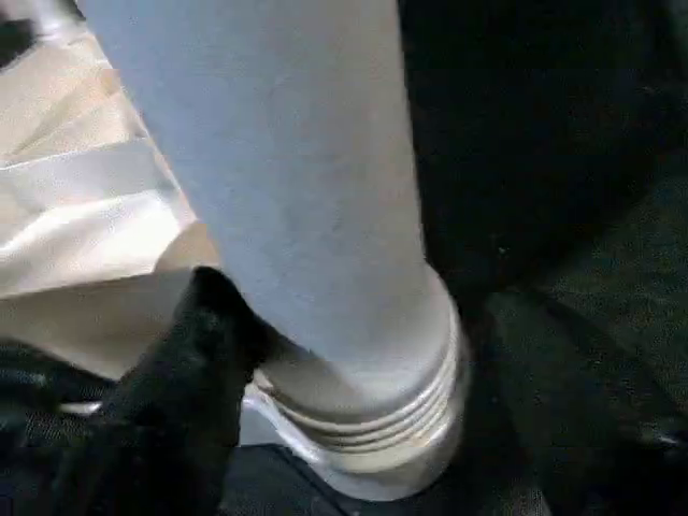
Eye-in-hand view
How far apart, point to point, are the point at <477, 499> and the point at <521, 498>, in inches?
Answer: 0.5 in.
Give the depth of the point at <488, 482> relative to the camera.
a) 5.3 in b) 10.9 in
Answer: a) 5.3 in
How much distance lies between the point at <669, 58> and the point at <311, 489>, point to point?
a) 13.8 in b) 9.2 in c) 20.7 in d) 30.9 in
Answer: a) 13.8 in
